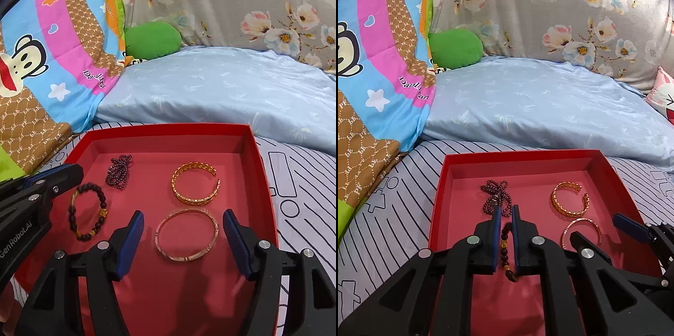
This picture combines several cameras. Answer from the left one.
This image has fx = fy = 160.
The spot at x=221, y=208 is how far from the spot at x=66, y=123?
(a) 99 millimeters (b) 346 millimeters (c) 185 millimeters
(b)
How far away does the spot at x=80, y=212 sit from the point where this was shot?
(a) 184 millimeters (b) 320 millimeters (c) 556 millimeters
(a)
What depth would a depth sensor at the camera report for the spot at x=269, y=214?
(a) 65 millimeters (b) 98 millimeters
(b)
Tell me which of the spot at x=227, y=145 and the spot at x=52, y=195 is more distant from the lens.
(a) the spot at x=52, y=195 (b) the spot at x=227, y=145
(b)
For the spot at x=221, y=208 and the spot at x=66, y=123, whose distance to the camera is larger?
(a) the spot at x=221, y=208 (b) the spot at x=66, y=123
(b)
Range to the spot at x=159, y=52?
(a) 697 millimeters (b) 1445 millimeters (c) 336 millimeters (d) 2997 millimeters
(a)
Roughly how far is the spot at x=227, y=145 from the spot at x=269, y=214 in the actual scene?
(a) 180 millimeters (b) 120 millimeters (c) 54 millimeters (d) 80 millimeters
(b)
